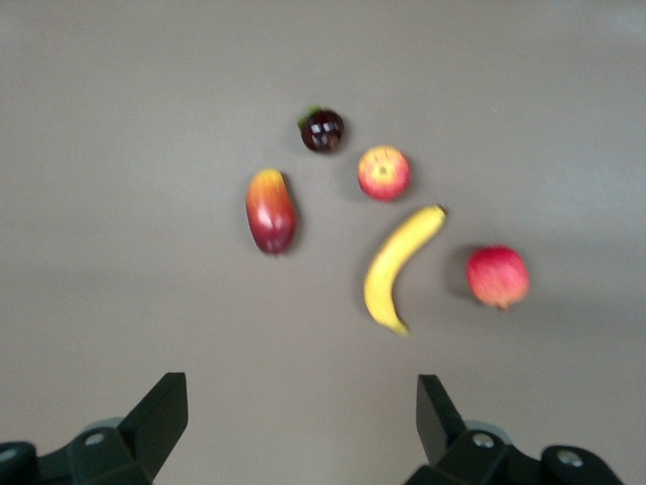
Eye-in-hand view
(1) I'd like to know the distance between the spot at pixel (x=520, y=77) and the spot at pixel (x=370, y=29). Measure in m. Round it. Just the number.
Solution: 0.21
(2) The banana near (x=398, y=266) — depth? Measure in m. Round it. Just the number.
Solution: 0.55
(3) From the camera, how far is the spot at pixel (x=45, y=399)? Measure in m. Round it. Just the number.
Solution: 0.69
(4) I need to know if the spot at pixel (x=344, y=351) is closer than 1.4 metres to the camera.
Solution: yes
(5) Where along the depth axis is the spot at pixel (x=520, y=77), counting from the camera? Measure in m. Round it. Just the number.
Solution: 0.52
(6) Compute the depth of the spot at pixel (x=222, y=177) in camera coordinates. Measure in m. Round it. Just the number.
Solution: 0.60
